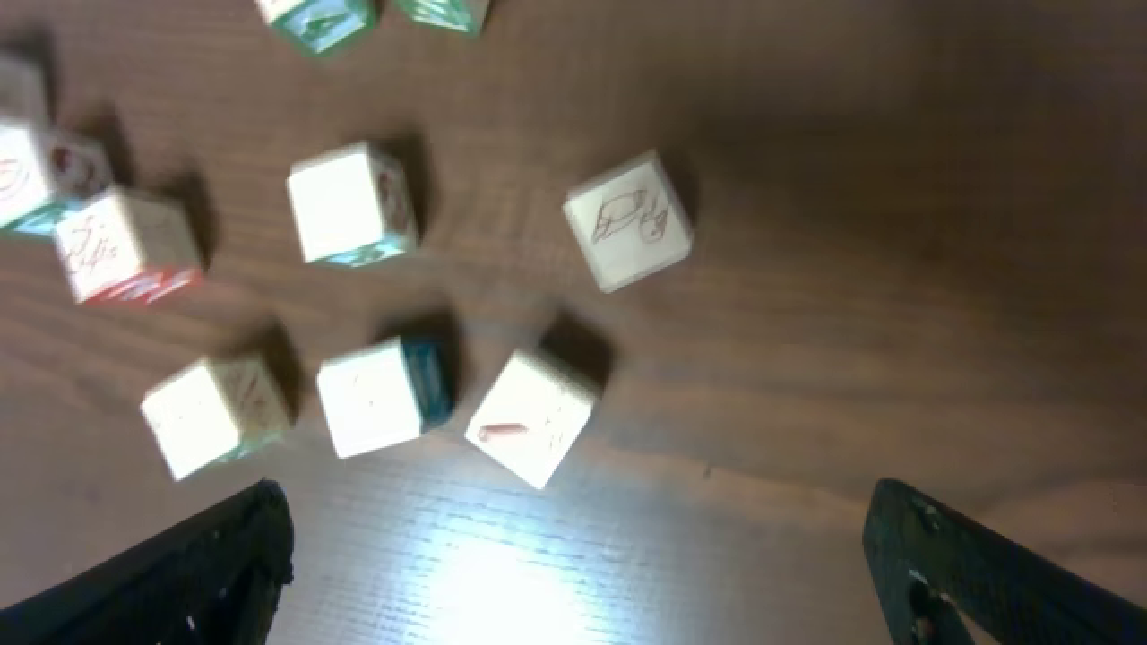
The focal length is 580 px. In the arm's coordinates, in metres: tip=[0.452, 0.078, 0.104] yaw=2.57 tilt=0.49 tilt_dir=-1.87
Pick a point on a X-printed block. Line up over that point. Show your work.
X-printed block: at (126, 240)
Going straight down, the gripper lands at: (613, 432)
Error right in the image ~ -0.167 m
Error up in the image ~ 0.065 m
Image right, in the arm's axes = (cos(yaw), sin(yaw)) = (cos(2.57), sin(2.57)) = (-0.841, 0.541)
Image up, in the arm's axes = (-sin(yaw), cos(yaw)) = (-0.541, -0.841)
Move = error right * image right + error up * image up = -0.167 * (-0.841, 0.541) + 0.065 * (-0.541, -0.841) = (0.105, -0.145) m
Goal = tip + move = (0.452, 0.078) + (0.105, -0.145) = (0.557, -0.067) m
Distance to move = sqrt(0.105**2 + (-0.145)**2) = 0.179 m
Lined up before moving (within 0.02 m)? 0.179 >= 0.02, so no
